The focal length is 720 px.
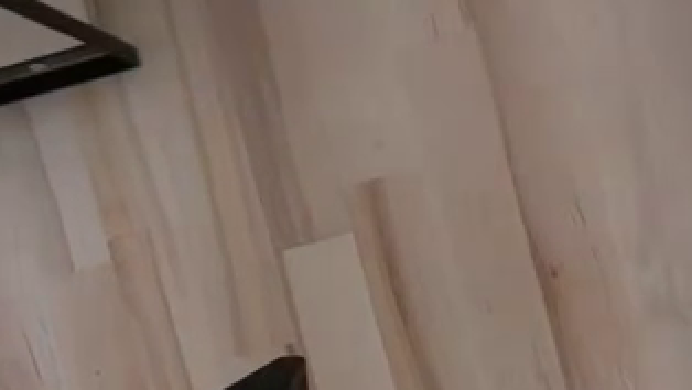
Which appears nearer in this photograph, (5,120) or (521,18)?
(521,18)

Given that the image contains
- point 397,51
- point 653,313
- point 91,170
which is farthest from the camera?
point 91,170

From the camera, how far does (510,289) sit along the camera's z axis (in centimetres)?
38.2

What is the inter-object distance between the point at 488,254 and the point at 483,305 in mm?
28

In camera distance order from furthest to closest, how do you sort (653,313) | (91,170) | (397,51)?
(91,170) > (397,51) > (653,313)

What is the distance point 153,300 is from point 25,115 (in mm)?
127

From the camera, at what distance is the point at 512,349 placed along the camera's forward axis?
380mm

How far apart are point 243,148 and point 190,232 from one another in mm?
56

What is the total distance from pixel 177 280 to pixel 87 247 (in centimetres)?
5.6

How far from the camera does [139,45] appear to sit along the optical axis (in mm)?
432

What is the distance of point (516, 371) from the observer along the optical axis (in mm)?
379

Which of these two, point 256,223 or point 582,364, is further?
point 256,223

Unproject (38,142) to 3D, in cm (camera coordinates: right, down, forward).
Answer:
(-17.1, -2.8, 44.2)

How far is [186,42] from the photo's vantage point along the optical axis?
0.427m

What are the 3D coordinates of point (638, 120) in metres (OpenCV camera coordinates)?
(0.158, -0.041, 0.373)

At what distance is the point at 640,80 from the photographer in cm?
37.4

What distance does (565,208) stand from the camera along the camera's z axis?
379mm

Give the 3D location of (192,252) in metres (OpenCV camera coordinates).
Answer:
(-0.084, 0.033, 0.420)

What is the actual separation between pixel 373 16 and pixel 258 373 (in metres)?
0.333

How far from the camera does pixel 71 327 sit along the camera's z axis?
1.418ft

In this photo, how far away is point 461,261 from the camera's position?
1.276ft

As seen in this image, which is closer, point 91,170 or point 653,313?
point 653,313

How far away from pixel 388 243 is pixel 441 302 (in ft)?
0.145
